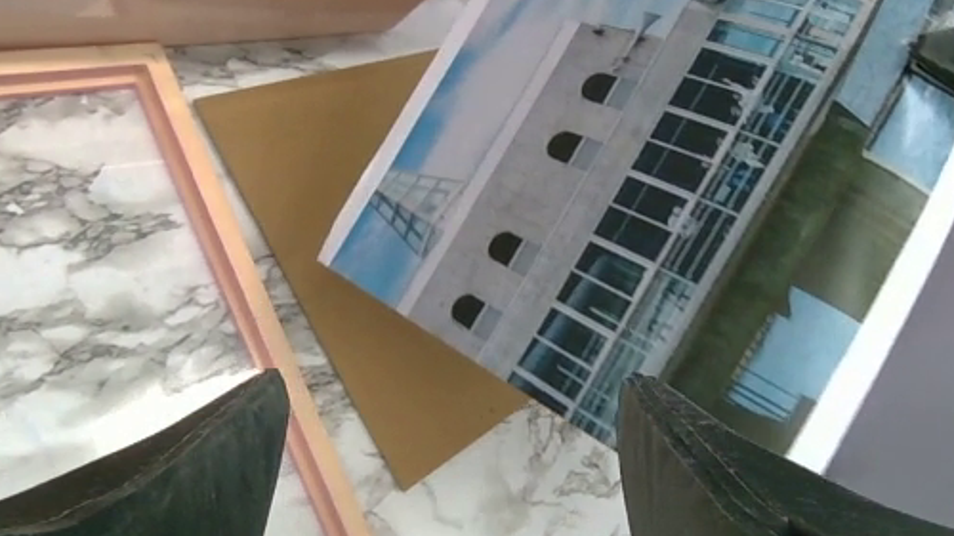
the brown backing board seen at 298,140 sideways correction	0.133 m left.
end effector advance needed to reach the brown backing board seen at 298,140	0.362 m.
